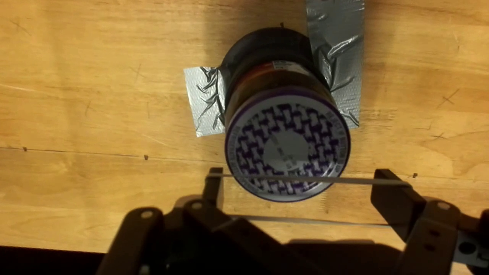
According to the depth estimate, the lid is 14.1 cm from the camera.
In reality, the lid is 6.4 cm wide.
